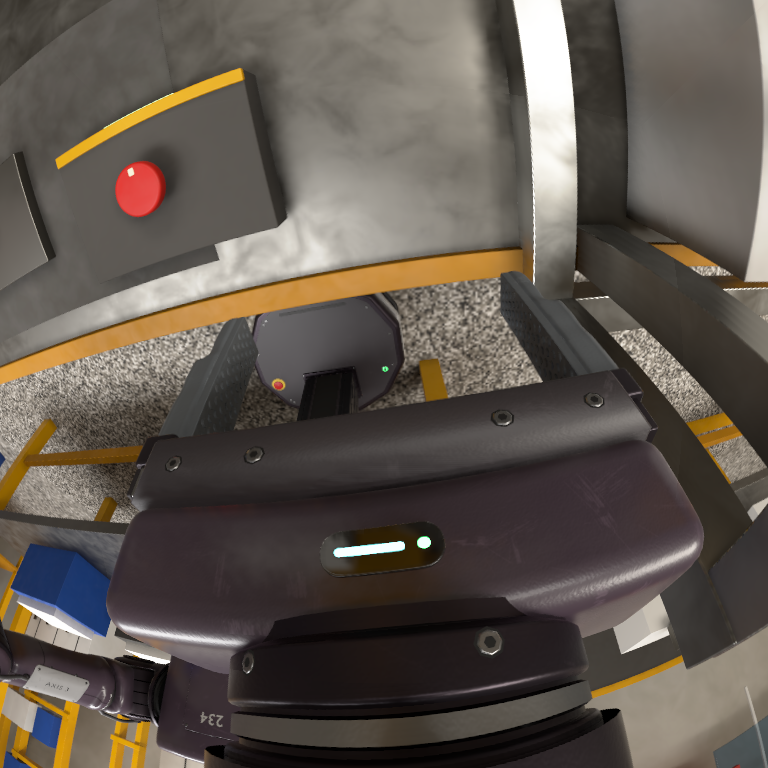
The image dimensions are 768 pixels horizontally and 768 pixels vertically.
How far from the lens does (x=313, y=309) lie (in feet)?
3.696

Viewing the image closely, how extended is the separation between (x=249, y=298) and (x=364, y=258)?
0.500ft

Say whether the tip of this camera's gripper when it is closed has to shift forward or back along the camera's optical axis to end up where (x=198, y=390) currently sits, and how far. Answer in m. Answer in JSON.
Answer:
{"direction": "back", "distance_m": 0.043}

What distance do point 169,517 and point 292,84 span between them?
0.433 metres

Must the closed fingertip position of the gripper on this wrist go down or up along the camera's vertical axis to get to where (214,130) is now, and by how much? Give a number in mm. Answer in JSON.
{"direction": "up", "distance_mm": 224}

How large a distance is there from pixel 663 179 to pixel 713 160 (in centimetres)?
8.6

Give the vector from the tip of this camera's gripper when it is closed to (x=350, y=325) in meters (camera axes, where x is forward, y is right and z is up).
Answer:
(1.004, -0.099, 0.150)

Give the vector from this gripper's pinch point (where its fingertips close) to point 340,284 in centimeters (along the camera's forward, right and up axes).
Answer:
(28.6, -4.8, 8.9)

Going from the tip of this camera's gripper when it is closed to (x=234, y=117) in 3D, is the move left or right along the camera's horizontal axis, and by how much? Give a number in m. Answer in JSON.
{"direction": "left", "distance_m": 0.144}

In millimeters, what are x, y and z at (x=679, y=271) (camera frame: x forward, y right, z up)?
(275, 280, 107)

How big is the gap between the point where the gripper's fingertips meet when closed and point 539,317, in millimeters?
70

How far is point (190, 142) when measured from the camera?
0.303 metres

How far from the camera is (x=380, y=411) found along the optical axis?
3.10 inches

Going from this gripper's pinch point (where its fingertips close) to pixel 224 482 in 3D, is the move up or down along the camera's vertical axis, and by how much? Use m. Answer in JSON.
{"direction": "down", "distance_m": 0.051}

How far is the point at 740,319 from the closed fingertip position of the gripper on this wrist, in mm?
282

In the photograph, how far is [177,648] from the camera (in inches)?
2.03

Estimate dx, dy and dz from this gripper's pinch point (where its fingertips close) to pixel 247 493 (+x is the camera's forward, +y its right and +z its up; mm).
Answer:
(-94, -21, -52)

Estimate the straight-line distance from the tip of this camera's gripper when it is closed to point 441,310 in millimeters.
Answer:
1308

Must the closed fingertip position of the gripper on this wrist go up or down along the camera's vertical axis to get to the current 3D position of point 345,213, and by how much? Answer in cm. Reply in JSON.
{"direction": "up", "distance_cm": 16.6}

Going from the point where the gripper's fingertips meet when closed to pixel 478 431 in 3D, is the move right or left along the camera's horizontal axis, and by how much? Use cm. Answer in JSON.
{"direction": "right", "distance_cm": 2.2}
